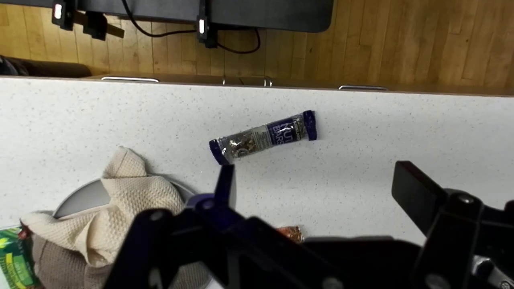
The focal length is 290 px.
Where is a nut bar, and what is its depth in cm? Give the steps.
Location: (263, 137)
Edge pixels: (220, 152), (316, 123)
Apparent size = sqrt((316 - 220)**2 + (152 - 123)**2) = 100 px
True size ~ 15.0 cm
Depth = focal length * true size / apparent size = 290 * 15.0 / 100 = 43.5 cm
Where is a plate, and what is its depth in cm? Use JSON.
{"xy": [82, 198], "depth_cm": 43.7}
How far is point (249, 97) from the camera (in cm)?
43.3
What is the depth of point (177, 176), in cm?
45.4
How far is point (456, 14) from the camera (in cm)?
131.7
